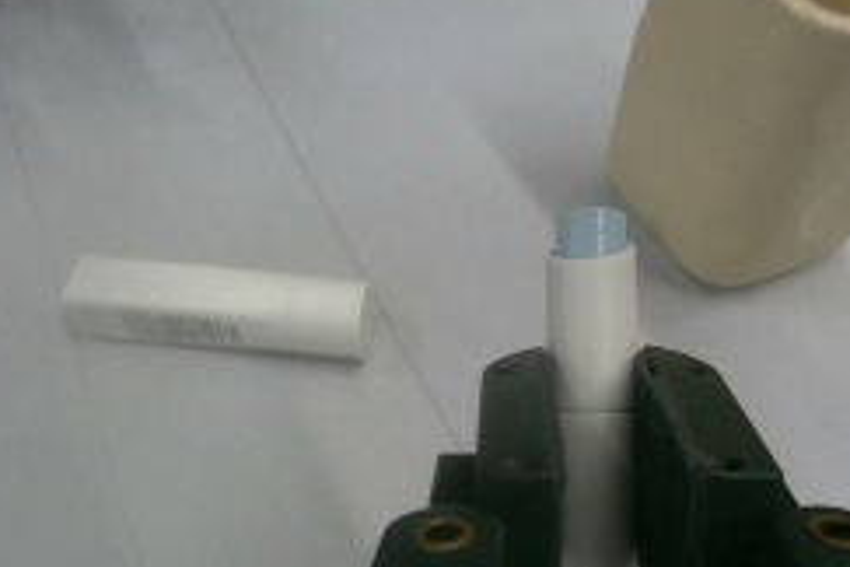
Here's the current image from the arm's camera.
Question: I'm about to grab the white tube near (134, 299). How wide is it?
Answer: 22 millimetres.

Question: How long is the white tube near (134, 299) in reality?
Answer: 89 millimetres.

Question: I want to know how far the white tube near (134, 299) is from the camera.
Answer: 221 millimetres.

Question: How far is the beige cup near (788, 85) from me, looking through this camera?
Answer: 198 millimetres.

